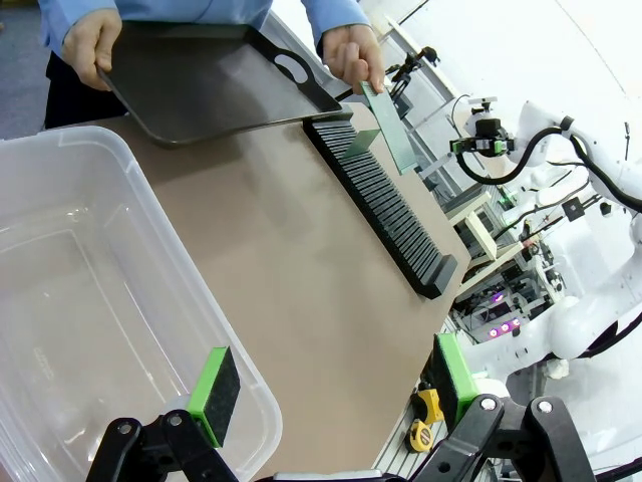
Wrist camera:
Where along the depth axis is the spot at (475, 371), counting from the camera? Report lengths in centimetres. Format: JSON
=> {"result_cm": 91}
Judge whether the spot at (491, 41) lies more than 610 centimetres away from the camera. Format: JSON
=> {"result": false}
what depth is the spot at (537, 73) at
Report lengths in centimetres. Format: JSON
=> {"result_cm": 304}
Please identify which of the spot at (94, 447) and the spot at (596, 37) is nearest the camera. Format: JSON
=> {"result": "spot at (94, 447)"}
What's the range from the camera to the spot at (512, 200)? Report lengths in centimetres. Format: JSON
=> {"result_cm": 272}
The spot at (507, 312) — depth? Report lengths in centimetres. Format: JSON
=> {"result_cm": 274}
